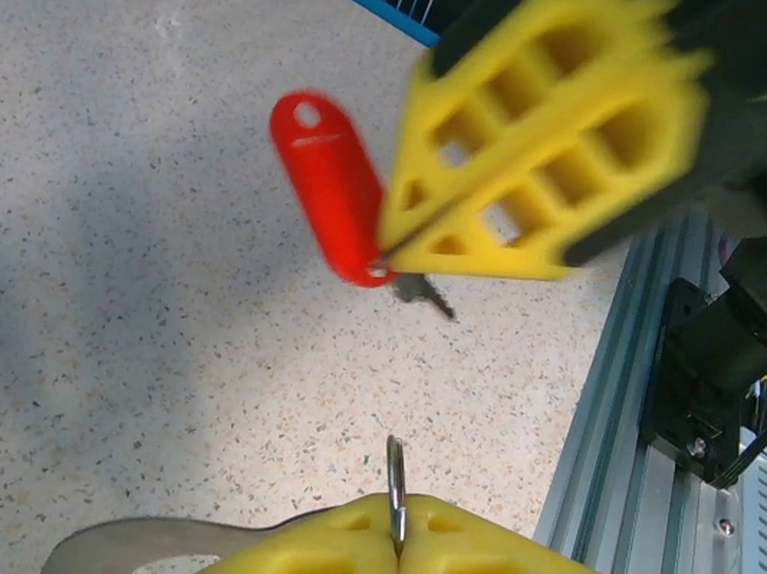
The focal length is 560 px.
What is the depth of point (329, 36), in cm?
56.7
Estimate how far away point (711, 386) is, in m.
0.399
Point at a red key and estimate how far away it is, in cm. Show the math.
Position in the image: (321, 147)
Edge pixels: (296, 92), (381, 285)
Apparent size = sqrt((381 - 296)**2 + (285 - 92)**2) = 211 px
Physical size ~ 4.6 cm
Depth = focal length * physical size / apparent size = 560 * 4.6 / 211 = 12.2 cm
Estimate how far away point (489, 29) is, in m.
0.096
